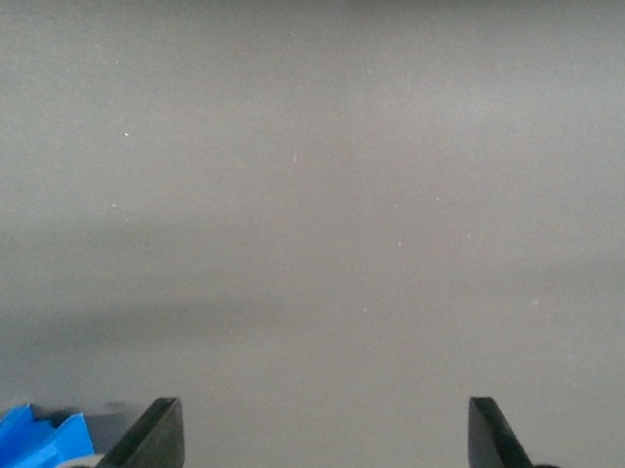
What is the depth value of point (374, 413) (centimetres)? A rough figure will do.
56 centimetres
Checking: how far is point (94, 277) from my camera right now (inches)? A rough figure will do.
20 inches
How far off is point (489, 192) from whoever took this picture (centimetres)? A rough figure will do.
50 centimetres
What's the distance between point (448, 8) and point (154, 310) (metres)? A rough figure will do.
0.42 metres
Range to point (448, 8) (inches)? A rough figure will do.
18 inches
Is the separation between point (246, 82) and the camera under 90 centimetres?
yes
